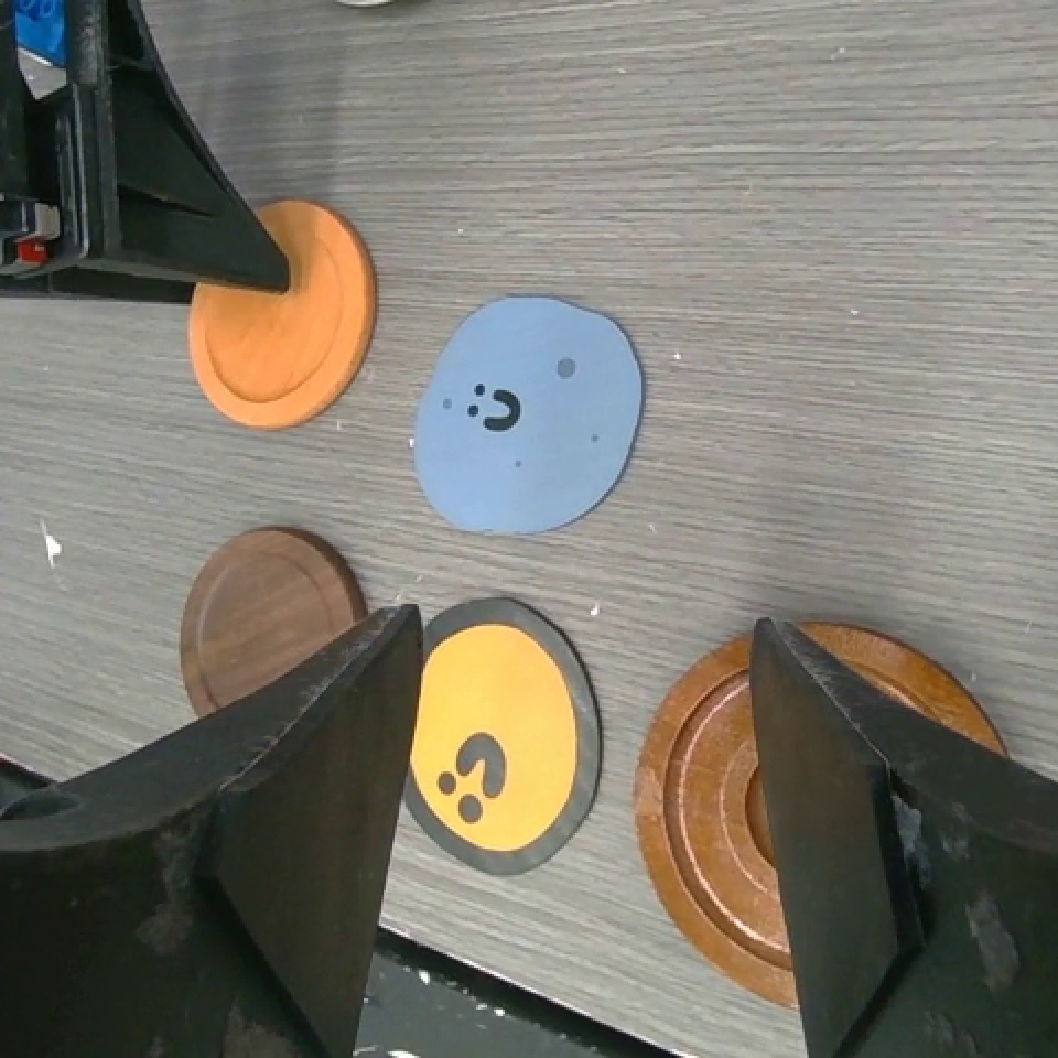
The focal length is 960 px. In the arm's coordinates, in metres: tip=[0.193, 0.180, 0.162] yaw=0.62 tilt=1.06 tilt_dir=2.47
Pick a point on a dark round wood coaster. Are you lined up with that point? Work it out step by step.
Dark round wood coaster: pixel (276, 596)
Spot straight below the gripper: (808, 641)
Gap right in the image ≈ -0.199 m
Gap up in the image ≈ 0.016 m
Image right, in the arm's axes = (cos(yaw), sin(yaw)) = (cos(0.62), sin(0.62)) = (0.814, 0.581)
Image up, in the arm's axes = (-sin(yaw), cos(yaw)) = (-0.581, 0.814)
Move = gap right × image right + gap up × image up = -0.199 × (0.814, 0.581) + 0.016 × (-0.581, 0.814) = (-0.171, -0.103) m
Target = tip + move = (0.193, 0.180) + (-0.171, -0.103) = (0.022, 0.077) m
Length of the move = √((-0.171)² + (-0.103)²) = 0.200 m
Lined up (within 0.02 m)? 0.200 ≥ 0.02, so no
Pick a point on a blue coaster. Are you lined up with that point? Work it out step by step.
Blue coaster: pixel (530, 413)
Spot straight below the gripper: (808, 641)
Gap right in the image ≈ -0.092 m
Gap up in the image ≈ 0.076 m
Image right, in the arm's axes = (cos(yaw), sin(yaw)) = (cos(0.62), sin(0.62)) = (0.814, 0.581)
Image up, in the arm's axes = (-sin(yaw), cos(yaw)) = (-0.581, 0.814)
Move = gap right × image right + gap up × image up = -0.092 × (0.814, 0.581) + 0.076 × (-0.581, 0.814) = (-0.119, 0.008) m
Target = tip + move = (0.193, 0.180) + (-0.119, 0.008) = (0.074, 0.188) m
Length of the move = √((-0.119)² + 0.008²) = 0.119 m
Lined up (within 0.02 m)? 0.119 ≥ 0.02, so no
